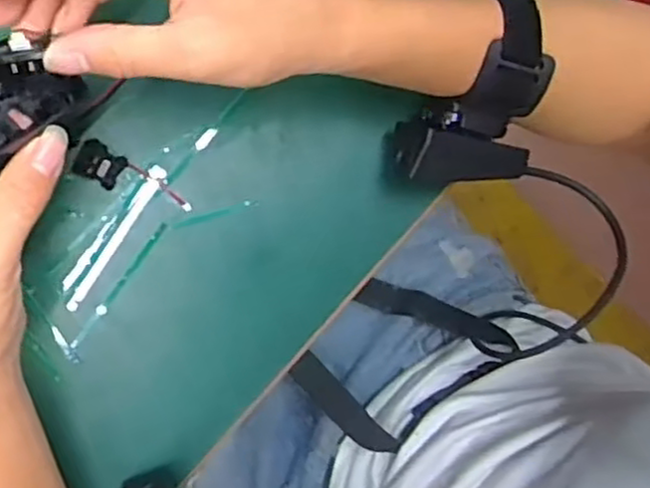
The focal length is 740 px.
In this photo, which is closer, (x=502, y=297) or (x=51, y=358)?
(x=51, y=358)

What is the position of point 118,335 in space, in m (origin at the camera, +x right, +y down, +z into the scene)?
(-0.111, 0.049, 0.395)

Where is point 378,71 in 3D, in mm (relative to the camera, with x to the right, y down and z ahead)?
(24, -76, 327)

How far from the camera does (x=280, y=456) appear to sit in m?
0.564

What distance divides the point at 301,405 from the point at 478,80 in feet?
1.024

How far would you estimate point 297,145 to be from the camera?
410 mm

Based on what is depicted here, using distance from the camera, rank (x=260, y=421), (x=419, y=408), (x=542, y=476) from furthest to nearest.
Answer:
1. (x=260, y=421)
2. (x=419, y=408)
3. (x=542, y=476)

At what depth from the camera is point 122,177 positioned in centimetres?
39.1

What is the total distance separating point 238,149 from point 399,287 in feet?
0.733

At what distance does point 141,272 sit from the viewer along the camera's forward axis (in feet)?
1.301

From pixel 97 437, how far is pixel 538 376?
11.28 inches

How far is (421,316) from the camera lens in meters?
0.564

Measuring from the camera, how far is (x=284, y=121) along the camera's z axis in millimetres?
404

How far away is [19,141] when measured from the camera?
0.982ft

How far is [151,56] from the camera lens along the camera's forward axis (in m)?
0.292

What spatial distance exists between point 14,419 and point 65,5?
184 millimetres

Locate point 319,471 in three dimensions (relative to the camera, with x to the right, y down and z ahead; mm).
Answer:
(-4, 168, 542)

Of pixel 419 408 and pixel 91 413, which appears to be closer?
pixel 91 413

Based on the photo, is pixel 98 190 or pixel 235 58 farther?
pixel 98 190

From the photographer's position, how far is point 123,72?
29.6cm

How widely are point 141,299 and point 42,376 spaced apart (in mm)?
67

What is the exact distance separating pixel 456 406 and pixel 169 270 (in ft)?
0.736

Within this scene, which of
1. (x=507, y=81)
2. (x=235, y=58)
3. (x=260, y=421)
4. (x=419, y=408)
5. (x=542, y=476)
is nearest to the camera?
(x=235, y=58)
